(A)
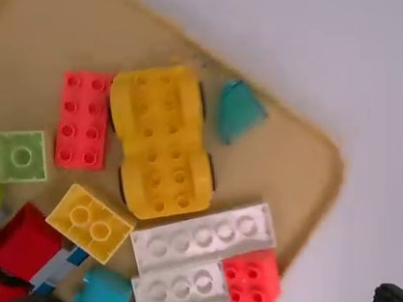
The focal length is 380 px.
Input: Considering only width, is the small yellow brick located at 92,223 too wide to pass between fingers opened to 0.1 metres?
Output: no
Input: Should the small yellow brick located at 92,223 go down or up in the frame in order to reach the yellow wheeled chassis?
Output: up
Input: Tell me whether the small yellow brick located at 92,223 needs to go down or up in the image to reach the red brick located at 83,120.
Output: up
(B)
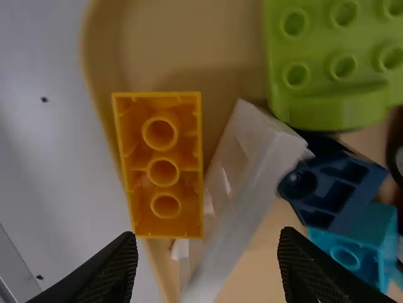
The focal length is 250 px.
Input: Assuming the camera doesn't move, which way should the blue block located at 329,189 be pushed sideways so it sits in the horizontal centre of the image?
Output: left
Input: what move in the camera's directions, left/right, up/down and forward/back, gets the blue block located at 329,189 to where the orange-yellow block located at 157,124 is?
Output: 0.069 metres left / 0.026 metres up / 0.006 metres forward
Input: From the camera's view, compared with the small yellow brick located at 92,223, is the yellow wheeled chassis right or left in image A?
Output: right
